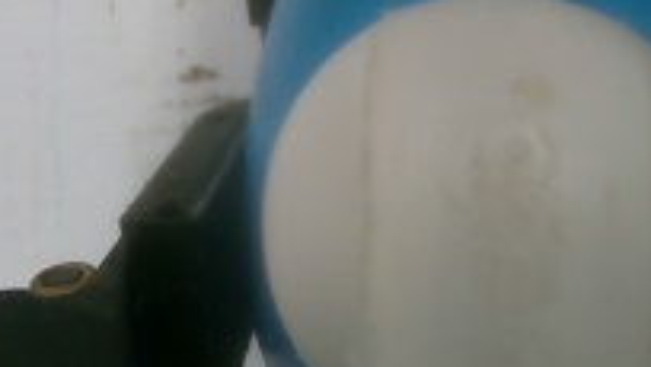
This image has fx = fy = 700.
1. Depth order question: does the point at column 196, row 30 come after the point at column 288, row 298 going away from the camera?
yes
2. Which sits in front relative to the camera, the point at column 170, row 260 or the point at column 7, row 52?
The point at column 170, row 260 is nearer.
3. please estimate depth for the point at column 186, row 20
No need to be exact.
Maybe 287 mm.
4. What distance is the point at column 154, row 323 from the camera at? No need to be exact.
Roughly 77 mm.
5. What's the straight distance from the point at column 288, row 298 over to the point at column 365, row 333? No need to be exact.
9 mm or so.
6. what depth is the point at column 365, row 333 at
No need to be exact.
Around 58 mm.
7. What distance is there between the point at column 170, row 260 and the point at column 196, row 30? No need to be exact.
Around 228 mm, point to point.
